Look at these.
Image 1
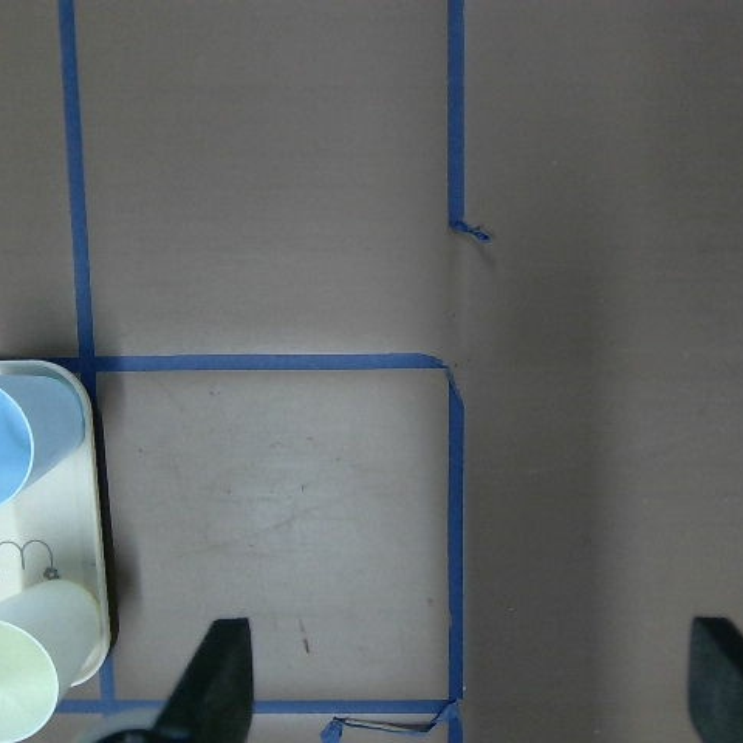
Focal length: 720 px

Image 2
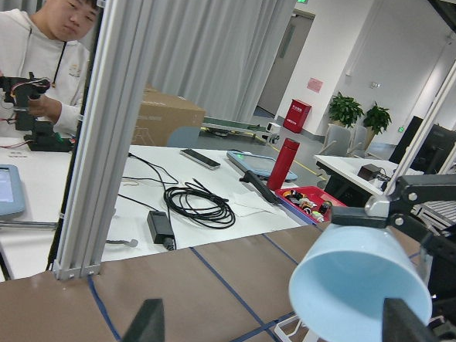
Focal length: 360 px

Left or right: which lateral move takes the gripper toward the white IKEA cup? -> right
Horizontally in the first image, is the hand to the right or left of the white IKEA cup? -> right
